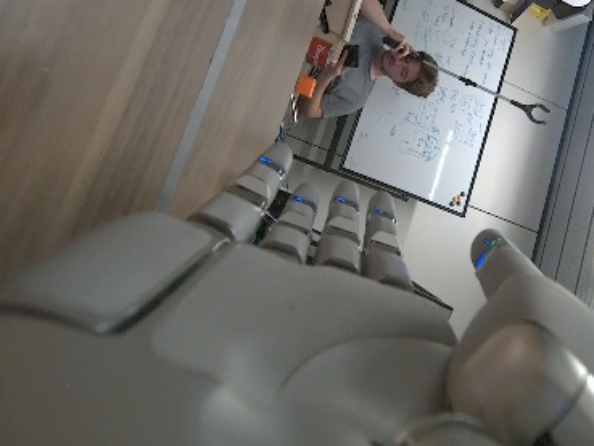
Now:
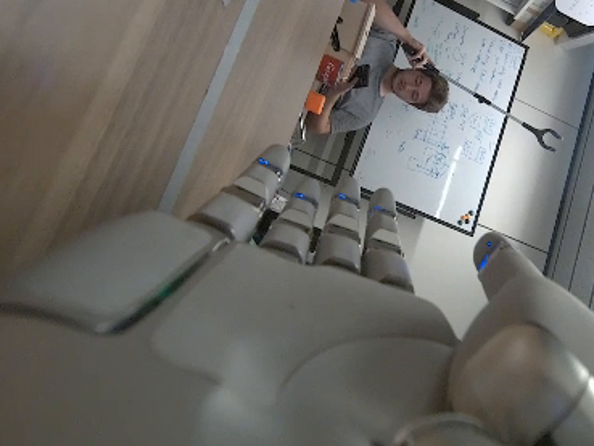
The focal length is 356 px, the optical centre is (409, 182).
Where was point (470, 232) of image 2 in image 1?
[462, 213]
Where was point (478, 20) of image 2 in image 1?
[467, 2]
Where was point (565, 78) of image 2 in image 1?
[554, 59]
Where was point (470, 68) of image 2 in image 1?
[460, 51]
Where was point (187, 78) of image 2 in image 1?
[196, 46]
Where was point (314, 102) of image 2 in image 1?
[305, 85]
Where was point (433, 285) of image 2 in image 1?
[427, 266]
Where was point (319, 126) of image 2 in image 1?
[310, 110]
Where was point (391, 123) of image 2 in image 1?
[382, 107]
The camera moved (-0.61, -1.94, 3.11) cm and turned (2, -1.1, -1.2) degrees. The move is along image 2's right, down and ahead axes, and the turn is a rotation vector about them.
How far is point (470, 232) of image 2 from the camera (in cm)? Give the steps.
In image 1: (462, 213)
Lens distortion: small
Without the rotation = (462, 213) rotated by (-2, 1.1, 1.2) degrees = (468, 227)
Parallax in y = 227 - 232 = -5 px, too small to triangulate
Estimated depth: about 214.1 cm
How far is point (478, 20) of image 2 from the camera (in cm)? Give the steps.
In image 1: (467, 2)
Lens distortion: small, but non-square pixels can throw off triangulation
Estimated depth: about 227.9 cm
